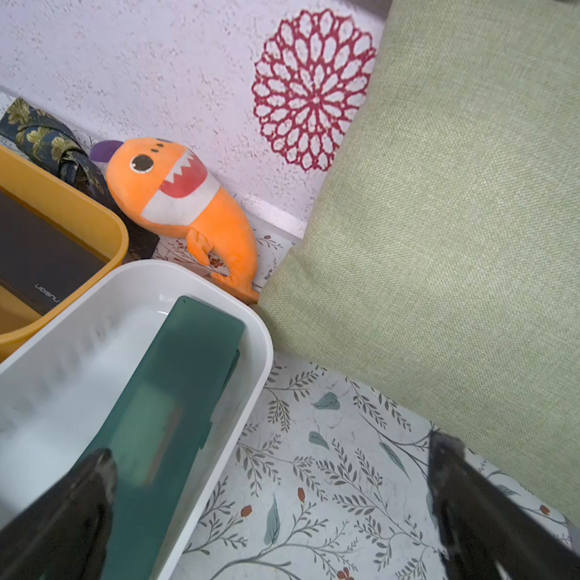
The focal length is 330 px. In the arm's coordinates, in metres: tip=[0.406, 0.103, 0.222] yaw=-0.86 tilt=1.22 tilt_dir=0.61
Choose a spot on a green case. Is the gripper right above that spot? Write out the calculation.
Green case: at (158, 421)
Going straight down, the gripper lands at: (197, 550)
Offset right in the image ~ -0.045 m
Offset up in the image ~ 0.067 m
Image right, in the arm's axes = (cos(yaw), sin(yaw)) = (cos(-0.86), sin(-0.86)) = (0.652, -0.758)
Image up, in the arm's axes = (-sin(yaw), cos(yaw)) = (0.758, 0.652)
Move = offset right * image right + offset up * image up = -0.045 * (0.652, -0.758) + 0.067 * (0.758, 0.652) = (0.021, 0.078) m
Goal = tip + move = (0.406, 0.103) + (0.021, 0.078) = (0.427, 0.181) m
Length of the move = sqrt(0.021**2 + 0.078**2) = 0.081 m
Lined up (within 0.02 m)? 0.081 >= 0.02, so no
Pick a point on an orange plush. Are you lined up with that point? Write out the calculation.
Orange plush: at (165, 190)
Going straight down, the gripper lands at: (197, 550)
Offset right in the image ~ -0.092 m
Offset up in the image ~ 0.285 m
Image right, in the arm's axes = (cos(yaw), sin(yaw)) = (cos(-0.86), sin(-0.86)) = (0.652, -0.758)
Image up, in the arm's axes = (-sin(yaw), cos(yaw)) = (0.758, 0.652)
Move = offset right * image right + offset up * image up = -0.092 * (0.652, -0.758) + 0.285 * (0.758, 0.652) = (0.156, 0.256) m
Goal = tip + move = (0.406, 0.103) + (0.156, 0.256) = (0.562, 0.359) m
Length of the move = sqrt(0.156**2 + 0.256**2) = 0.300 m
Lined up (within 0.02 m)? 0.300 >= 0.02, so no
